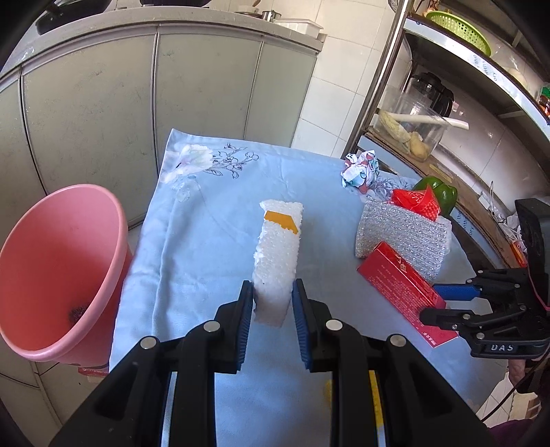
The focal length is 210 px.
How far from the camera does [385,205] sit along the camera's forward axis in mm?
236

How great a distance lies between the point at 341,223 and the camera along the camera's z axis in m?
0.25

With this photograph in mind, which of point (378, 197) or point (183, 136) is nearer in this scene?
point (183, 136)

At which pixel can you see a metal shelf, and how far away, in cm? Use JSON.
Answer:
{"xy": [414, 166], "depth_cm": 42.8}

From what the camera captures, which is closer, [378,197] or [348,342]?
[348,342]

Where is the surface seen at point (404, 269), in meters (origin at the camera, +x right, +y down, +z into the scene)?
(0.125, 0.034, 0.173)

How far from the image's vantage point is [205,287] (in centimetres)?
16.1

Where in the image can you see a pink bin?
(52, 272)

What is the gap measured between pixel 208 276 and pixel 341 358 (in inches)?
5.28

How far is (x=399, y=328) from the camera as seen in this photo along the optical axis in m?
0.17

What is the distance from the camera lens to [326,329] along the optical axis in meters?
0.07

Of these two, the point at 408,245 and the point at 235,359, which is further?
the point at 408,245

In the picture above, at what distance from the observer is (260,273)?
0.12 meters

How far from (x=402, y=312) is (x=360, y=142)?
18.66 inches

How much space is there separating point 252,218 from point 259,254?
0.10 metres

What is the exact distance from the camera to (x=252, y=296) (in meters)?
0.11

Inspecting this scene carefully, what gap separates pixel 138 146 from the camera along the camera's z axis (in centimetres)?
51.2

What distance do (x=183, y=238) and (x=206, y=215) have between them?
0.125 feet

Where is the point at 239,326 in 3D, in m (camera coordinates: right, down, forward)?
(-0.014, 0.038, 0.079)
